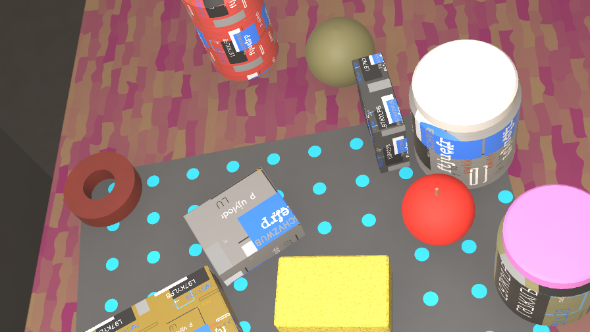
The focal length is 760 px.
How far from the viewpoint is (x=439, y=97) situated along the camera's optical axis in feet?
1.919

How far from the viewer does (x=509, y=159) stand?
0.647 metres

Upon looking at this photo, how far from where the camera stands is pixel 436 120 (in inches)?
22.80

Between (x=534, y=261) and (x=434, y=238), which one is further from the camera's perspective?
(x=434, y=238)

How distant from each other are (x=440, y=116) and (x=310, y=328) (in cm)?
19.4

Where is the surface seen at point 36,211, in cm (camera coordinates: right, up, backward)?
(-41.8, -7.4, -122.3)

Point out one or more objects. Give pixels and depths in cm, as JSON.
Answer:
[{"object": "box", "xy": [244, 226], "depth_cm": 65.6}, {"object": "jar", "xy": [465, 111], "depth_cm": 57.4}]

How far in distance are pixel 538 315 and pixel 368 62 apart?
251mm

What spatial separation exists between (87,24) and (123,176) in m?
0.227

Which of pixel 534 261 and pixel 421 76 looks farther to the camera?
pixel 421 76

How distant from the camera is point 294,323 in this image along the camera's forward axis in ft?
1.954

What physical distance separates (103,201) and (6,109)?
1.501 meters

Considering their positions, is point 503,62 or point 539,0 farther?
point 539,0

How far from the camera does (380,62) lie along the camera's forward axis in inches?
25.78

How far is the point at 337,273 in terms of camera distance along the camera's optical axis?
0.609 meters

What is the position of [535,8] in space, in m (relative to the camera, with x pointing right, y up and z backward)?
(0.236, 0.154, -0.743)

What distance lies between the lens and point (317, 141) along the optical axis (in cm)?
71.5

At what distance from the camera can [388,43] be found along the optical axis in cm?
75.7
